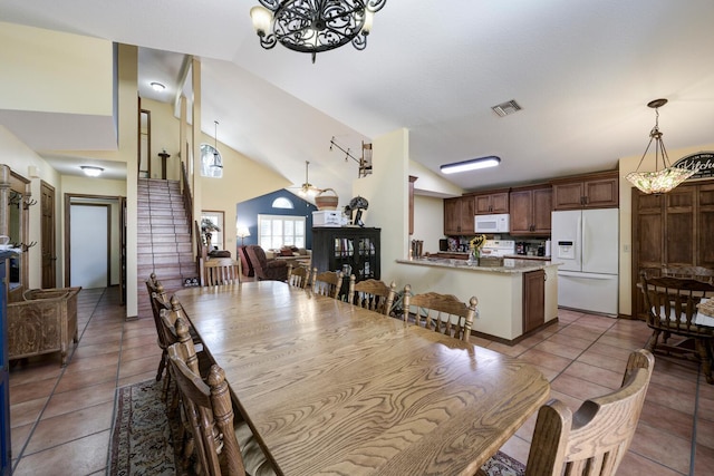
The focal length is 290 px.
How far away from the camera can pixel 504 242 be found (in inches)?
219

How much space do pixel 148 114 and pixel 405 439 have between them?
8820 millimetres

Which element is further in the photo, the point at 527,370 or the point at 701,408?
the point at 701,408

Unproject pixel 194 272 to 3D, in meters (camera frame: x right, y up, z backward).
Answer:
(-2.58, -0.55, -4.65)

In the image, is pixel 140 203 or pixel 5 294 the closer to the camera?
pixel 5 294

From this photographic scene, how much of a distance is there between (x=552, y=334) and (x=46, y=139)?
6235mm

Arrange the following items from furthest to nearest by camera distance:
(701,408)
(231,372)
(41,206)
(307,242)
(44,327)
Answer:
(307,242), (41,206), (44,327), (701,408), (231,372)

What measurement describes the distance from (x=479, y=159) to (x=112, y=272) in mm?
7916

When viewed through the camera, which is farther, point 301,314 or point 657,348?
point 657,348

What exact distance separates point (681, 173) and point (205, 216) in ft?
30.2

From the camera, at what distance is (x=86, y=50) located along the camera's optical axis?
8.99 feet

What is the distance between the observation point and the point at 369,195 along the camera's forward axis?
439 centimetres

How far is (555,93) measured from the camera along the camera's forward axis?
298 cm

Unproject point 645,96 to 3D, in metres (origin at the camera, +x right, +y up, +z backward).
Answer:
(2.83, 1.39, -2.87)

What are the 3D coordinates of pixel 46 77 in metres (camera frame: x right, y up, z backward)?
(-2.75, 1.42, -2.59)

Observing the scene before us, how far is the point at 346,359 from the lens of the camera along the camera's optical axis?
1.18 m

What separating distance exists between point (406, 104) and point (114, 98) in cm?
321

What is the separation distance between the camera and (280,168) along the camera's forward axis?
8.45 meters

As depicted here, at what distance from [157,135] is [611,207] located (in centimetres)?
950

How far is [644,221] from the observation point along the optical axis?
401cm

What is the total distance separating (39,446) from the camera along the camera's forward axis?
169 cm

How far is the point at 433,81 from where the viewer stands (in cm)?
313

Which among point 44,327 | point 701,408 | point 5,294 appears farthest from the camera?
point 44,327
